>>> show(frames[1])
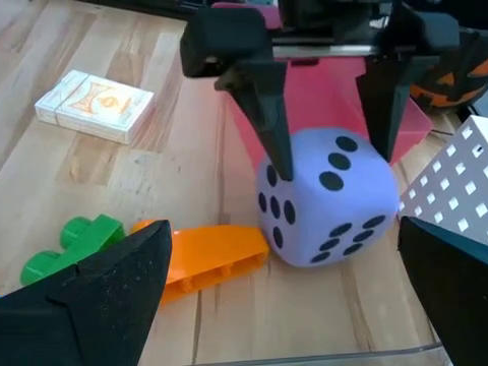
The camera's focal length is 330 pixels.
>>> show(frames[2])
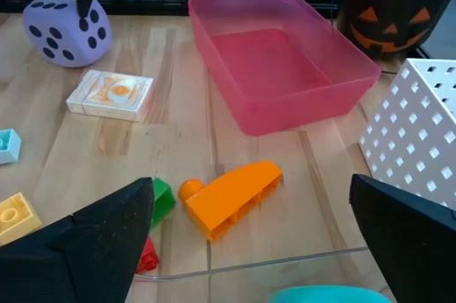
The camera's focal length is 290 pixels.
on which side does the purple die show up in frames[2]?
left
